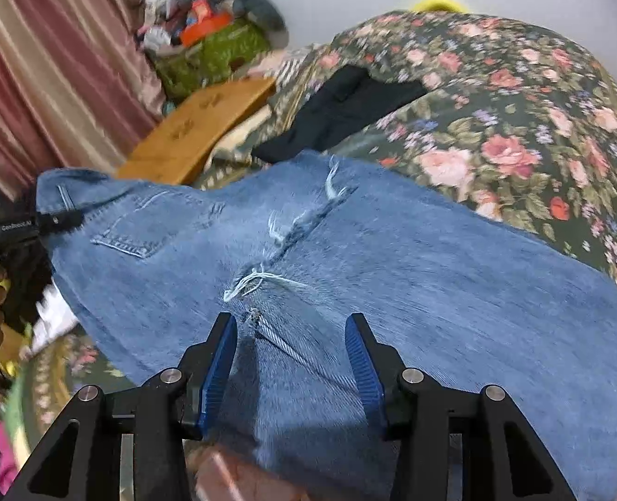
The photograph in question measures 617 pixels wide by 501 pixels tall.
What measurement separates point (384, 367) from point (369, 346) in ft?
0.038

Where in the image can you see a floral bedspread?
(529, 130)

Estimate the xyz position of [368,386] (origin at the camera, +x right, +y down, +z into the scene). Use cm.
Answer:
(2.0, 4.3, 8.3)

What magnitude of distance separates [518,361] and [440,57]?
57.2 centimetres

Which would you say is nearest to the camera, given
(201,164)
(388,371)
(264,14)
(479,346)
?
(388,371)

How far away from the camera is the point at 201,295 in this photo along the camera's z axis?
148 millimetres

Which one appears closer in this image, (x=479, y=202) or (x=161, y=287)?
(x=161, y=287)

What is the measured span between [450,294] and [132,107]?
1772 millimetres

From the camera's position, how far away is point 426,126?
265 mm

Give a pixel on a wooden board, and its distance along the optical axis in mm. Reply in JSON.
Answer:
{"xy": [199, 125], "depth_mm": 630}

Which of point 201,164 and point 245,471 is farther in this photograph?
point 201,164

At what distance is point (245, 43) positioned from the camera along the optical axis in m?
1.240

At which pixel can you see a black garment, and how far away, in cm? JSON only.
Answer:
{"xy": [343, 107], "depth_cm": 44.3}

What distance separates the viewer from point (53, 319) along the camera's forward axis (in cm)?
51.2

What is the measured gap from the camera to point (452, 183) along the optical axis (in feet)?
0.729

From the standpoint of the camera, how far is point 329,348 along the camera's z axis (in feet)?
0.394

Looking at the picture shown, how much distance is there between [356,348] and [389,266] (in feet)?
0.216

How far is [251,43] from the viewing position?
127.9 centimetres

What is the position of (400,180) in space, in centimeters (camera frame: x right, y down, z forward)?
(7.2, -5.5, 21.4)

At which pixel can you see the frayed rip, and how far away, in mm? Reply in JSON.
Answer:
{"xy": [250, 283], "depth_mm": 148}

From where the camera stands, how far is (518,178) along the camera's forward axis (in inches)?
8.37
